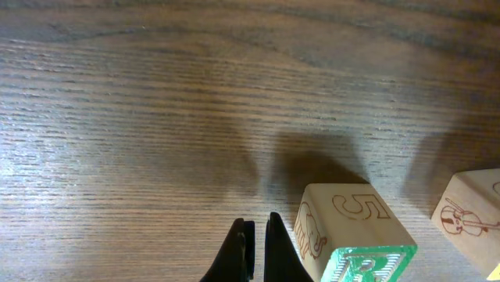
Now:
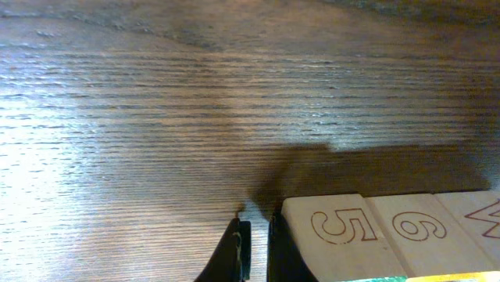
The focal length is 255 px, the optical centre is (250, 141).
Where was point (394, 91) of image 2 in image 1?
[437, 107]
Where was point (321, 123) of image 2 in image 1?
[379, 129]
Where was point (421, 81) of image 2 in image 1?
[458, 101]
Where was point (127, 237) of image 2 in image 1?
[199, 220]
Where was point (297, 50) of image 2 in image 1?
[373, 71]
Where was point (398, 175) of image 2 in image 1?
[431, 179]
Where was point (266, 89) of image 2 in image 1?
[345, 98]
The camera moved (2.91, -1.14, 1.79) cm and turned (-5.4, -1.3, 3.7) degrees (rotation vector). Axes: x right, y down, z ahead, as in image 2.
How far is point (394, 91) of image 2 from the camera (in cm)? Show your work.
In image 1: (437, 107)
Lens distortion: small
With the camera's turn undone = (437, 107) rotated by (5.4, 1.3, -3.7) degrees = (446, 69)
Disparity in x = 446 - 394 = 52 px
Pixels from centre = 446 - 250 = 196 px
Depth = (focal length * move right - pixels from centre * move ahead) / disparity = (255 * 2.91 - 196 * 1.79) / 52 = (742.05 - 350.84) / 52 = 391.21 / 52 = 7.5 cm
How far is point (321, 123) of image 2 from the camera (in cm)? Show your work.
In image 1: (379, 129)
Lens distortion: small
With the camera's turn undone = (379, 129) rotated by (5.4, 1.3, -3.7) degrees = (386, 96)
Disparity in x = 386 - 321 = 65 px
Pixels from centre = 386 - 250 = 136 px
Depth = (focal length * move right - pixels from centre * move ahead) / disparity = (255 * 2.91 - 136 * 1.79) / 65 = (742.05 - 243.44) / 65 = 498.61 / 65 = 7.7 cm
